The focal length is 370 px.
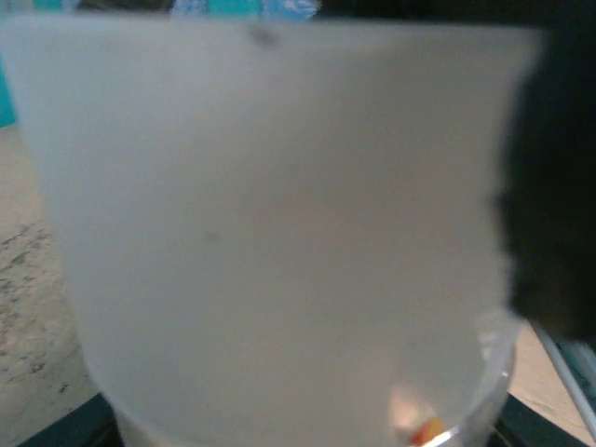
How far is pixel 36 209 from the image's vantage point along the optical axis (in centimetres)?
37.3

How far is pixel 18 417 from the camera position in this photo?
195mm

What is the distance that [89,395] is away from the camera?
0.679 ft

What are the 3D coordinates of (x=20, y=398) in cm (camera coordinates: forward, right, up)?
(20.4, -15.8, -9.8)

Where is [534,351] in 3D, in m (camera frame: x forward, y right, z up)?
(0.260, 0.169, -0.092)

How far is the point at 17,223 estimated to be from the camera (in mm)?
349

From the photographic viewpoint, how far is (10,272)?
0.290m

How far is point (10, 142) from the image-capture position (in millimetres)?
519

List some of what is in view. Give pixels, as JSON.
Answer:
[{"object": "short clear bottle", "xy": [447, 424]}]

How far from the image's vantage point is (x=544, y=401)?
0.740ft

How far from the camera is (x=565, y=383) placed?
0.239 metres

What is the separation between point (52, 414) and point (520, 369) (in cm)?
29.0
